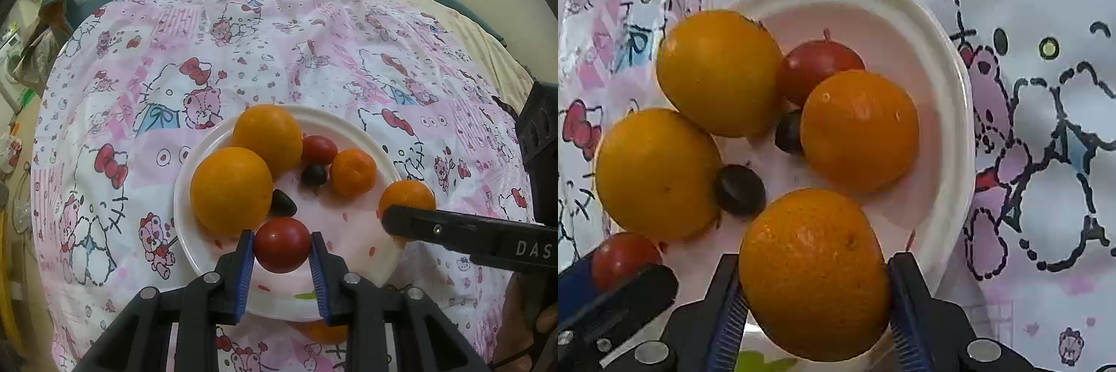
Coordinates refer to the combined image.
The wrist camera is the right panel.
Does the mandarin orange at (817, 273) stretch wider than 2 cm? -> Yes.
